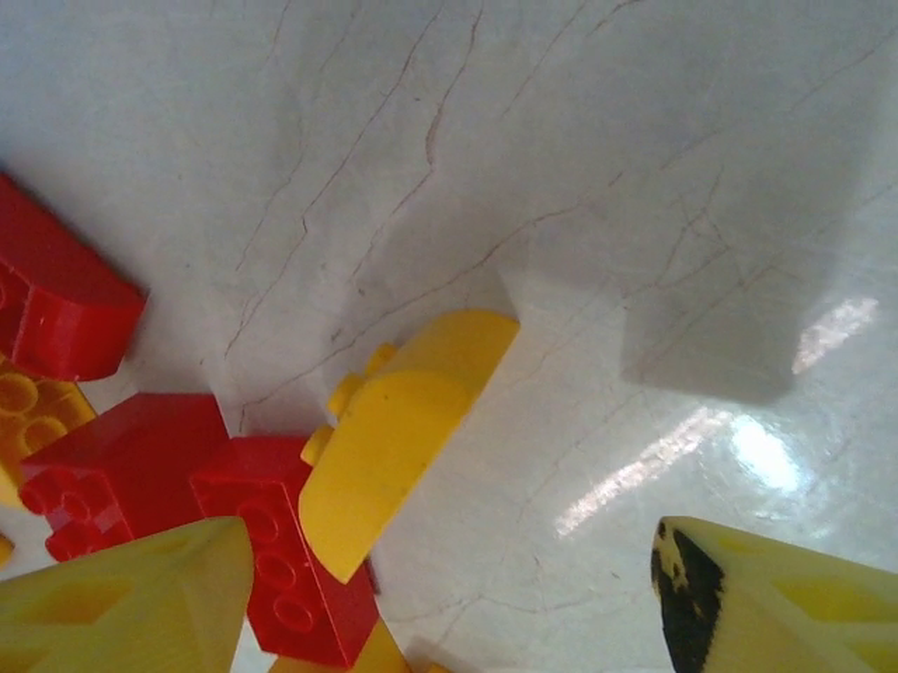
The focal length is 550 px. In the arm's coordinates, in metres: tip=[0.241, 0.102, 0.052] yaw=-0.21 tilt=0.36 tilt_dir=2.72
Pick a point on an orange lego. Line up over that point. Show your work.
Orange lego: pixel (42, 410)
Going straight down, the gripper lands at: (512, 422)
Error right in the picture ≈ -0.146 m
Error up in the picture ≈ -0.016 m, after correcting for the viewing angle (in raw pixels, the point is above the landing spot)
Picture right, in the arm's axes = (cos(yaw), sin(yaw)) = (cos(-0.21), sin(-0.21)) = (0.978, -0.208)
Picture up, in the arm's axes = (-sin(yaw), cos(yaw)) = (0.208, 0.978)
Move = error right × picture right + error up × picture up = -0.146 × (0.978, -0.208) + (-0.016) × (0.208, 0.978) = (-0.146, 0.015) m
Goal = tip + move = (0.241, 0.102) + (-0.146, 0.015) = (0.095, 0.117) m
Distance to move = √((-0.146)² + 0.015²) = 0.147 m
Already lined up (within 0.02 m)? 0.147 ≥ 0.02, so no
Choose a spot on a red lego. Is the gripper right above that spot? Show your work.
Red lego: pixel (70, 311)
Going straight down, the gripper lands at: (512, 422)
Error right in the picture ≈ -0.108 m
Error up in the picture ≈ 0.024 m
Picture right, in the arm's axes = (cos(yaw), sin(yaw)) = (cos(-0.21), sin(-0.21)) = (0.978, -0.208)
Picture up, in the arm's axes = (-sin(yaw), cos(yaw)) = (0.208, 0.978)
Move = error right × picture right + error up × picture up = -0.108 × (0.978, -0.208) + 0.024 × (0.208, 0.978) = (-0.101, 0.046) m
Goal = tip + move = (0.241, 0.102) + (-0.101, 0.046) = (0.140, 0.148) m
Distance to move = √((-0.101)² + 0.046²) = 0.111 m
Lined up (within 0.02 m)? 0.111 ≥ 0.02, so no
